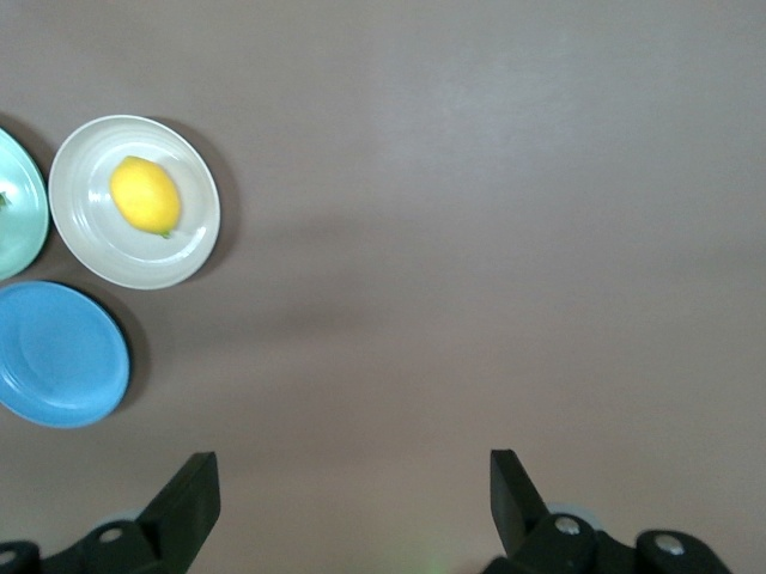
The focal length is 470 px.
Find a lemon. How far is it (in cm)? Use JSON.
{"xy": [145, 194], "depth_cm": 48.4}
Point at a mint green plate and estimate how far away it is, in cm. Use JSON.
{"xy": [25, 218], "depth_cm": 55.3}
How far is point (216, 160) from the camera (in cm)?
53.6
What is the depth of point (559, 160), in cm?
51.7
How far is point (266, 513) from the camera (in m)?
0.638
